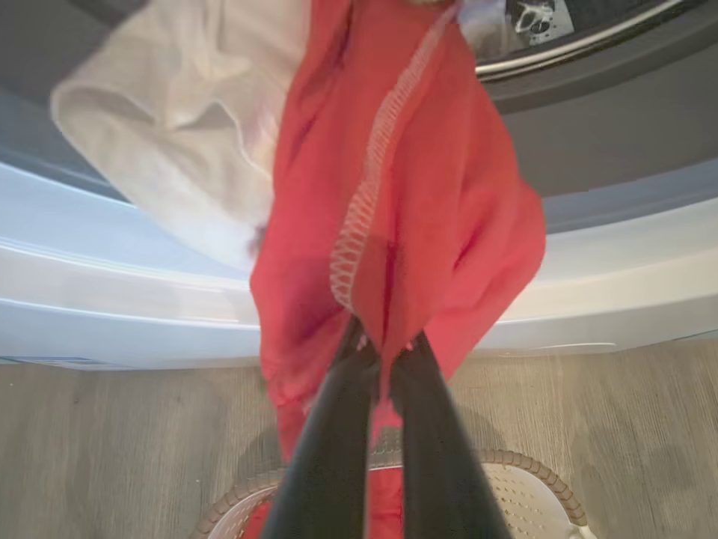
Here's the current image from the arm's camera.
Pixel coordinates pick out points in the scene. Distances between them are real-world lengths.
point <28, 264>–point <172, 22> distance	12.2 cm
point <610, 180> or point <73, 344> farther away	point <73, 344>
distance from camera to point <172, 22>	12.6 cm
